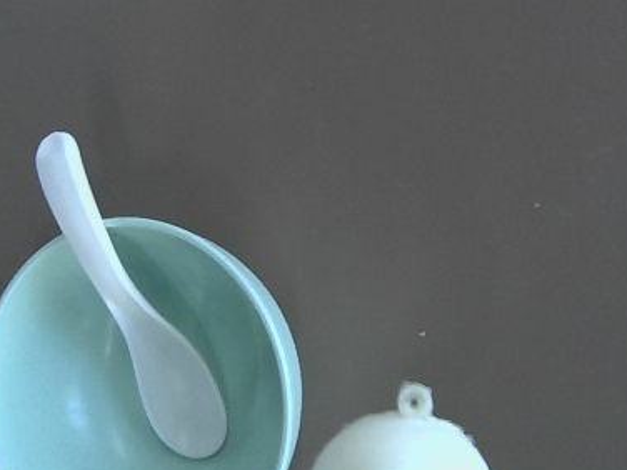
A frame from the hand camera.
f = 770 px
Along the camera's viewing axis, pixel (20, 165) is 37.5 cm out.
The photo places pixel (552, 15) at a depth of 29.2 cm.
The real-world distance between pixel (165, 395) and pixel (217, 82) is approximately 13.6 cm.
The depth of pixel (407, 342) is 31.4 cm.
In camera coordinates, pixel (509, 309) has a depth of 30.1 cm.
